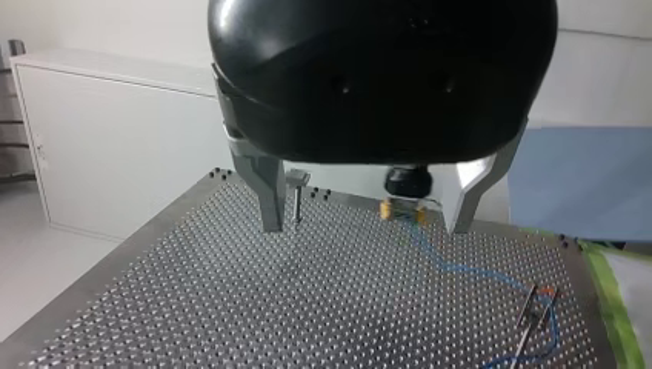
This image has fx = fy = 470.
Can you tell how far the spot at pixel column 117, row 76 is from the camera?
Roughly 157 cm
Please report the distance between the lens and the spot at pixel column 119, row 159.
Roughly 171 cm
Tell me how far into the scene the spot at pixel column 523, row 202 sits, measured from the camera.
Roughly 110 cm
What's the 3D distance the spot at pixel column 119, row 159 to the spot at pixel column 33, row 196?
Roughly 80 cm
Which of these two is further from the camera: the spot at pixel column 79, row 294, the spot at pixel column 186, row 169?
The spot at pixel column 186, row 169
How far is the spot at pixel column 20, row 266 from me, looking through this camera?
Roughly 175 cm
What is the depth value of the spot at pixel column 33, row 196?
Roughly 220 cm
